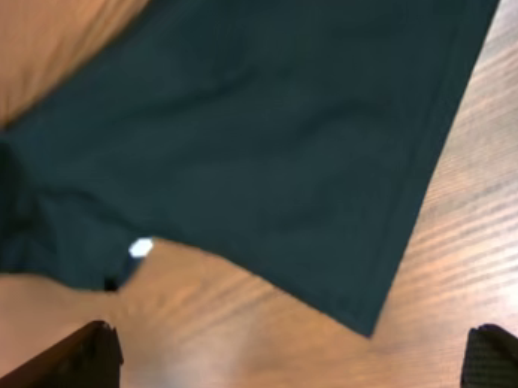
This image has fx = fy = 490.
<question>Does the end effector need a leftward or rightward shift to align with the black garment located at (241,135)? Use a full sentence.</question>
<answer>To grasp the black garment, the jaws have to slide left.</answer>
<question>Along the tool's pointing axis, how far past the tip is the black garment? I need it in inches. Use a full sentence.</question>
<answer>Ignoring sideways offset, the black garment is ahead of the fingertips along the gripper's axis by 12.5 inches.</answer>
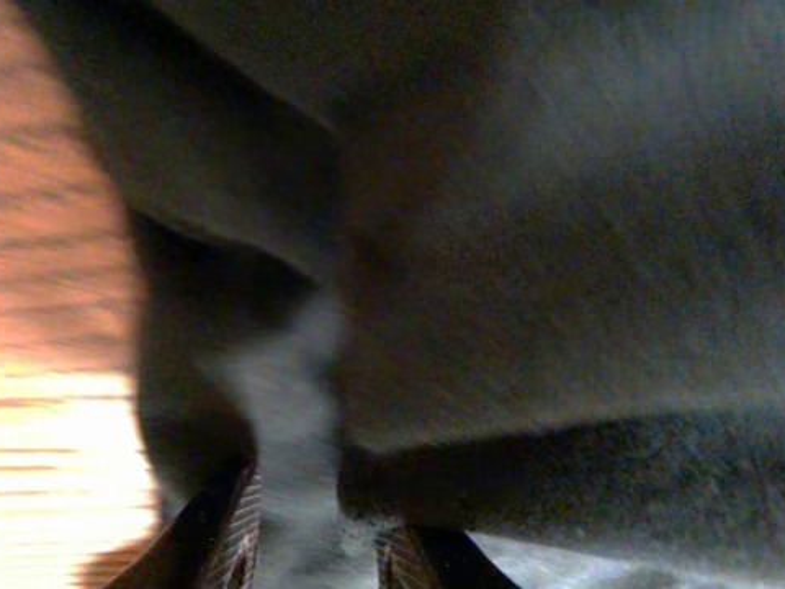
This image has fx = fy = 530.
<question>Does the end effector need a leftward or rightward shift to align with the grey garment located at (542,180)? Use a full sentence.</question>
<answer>To grasp the grey garment located at (542,180), the jaws have to slide right.</answer>
